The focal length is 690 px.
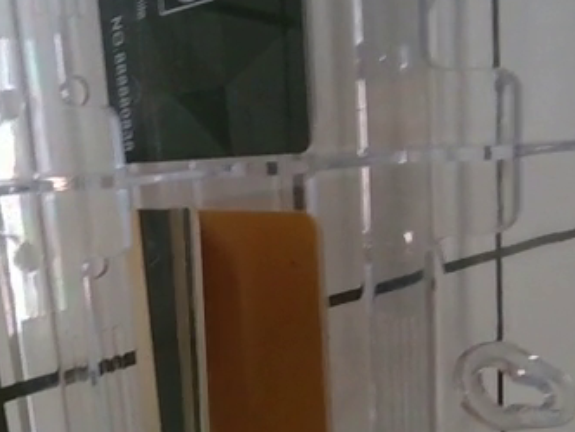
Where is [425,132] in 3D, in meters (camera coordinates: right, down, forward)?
(0.046, -0.028, 0.247)

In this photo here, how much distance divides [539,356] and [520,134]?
95 millimetres

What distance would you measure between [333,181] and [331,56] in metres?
0.038

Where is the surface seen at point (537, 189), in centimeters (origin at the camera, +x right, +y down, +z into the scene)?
(10.0, -1.0, 29.3)

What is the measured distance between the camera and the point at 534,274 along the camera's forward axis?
0.296 metres

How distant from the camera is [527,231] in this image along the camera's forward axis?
0.952 feet

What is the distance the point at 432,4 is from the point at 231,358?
174 millimetres

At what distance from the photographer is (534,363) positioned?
30.1 centimetres

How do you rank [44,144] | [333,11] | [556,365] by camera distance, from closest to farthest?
[44,144] < [333,11] < [556,365]

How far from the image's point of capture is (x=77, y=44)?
0.164 meters

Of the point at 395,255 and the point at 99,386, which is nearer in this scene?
the point at 99,386

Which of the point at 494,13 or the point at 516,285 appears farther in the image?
the point at 516,285

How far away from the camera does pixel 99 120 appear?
168mm

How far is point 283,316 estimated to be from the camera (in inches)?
4.47

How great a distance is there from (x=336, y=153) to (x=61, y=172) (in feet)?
0.299

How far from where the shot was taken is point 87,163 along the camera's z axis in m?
0.166

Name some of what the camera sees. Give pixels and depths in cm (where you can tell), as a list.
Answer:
- black card (205, 13)
- orange card (264, 360): 11.3 cm

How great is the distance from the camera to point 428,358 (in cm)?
25.6
